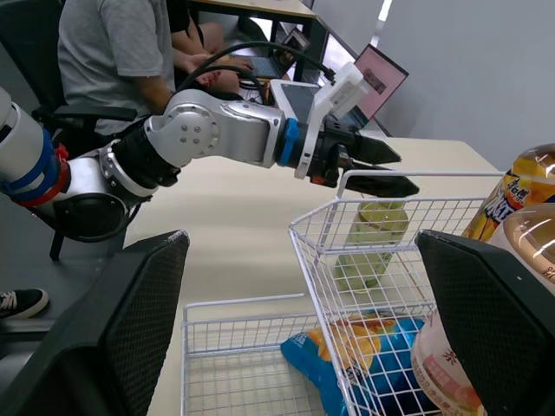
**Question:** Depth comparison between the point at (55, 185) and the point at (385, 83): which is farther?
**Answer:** point at (385, 83)

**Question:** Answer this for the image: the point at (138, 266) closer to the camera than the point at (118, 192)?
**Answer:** yes

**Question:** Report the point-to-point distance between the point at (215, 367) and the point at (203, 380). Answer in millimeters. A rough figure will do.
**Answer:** 19

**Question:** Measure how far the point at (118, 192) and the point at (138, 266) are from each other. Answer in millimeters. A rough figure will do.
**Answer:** 324

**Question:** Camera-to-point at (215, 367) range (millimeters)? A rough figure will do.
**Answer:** 376

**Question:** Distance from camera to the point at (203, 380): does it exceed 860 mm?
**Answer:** no

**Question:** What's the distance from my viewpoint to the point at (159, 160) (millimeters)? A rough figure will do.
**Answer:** 348

